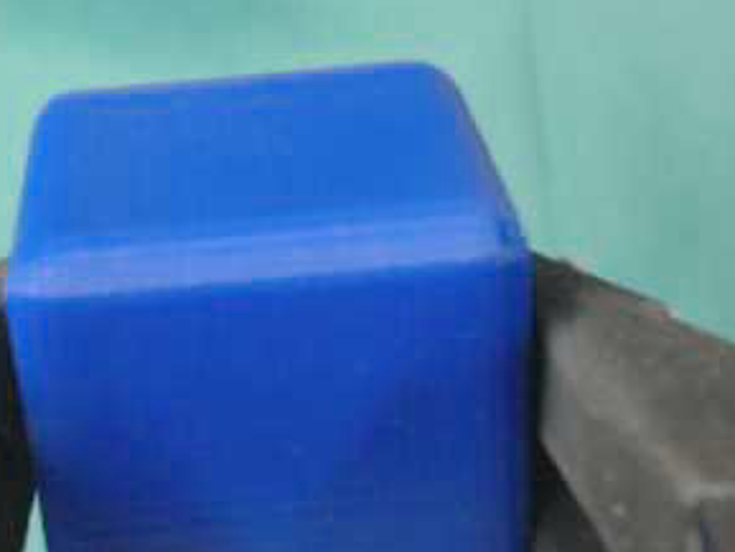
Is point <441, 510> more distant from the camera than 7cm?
Yes
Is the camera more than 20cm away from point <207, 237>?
No
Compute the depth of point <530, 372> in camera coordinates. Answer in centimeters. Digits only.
12.5
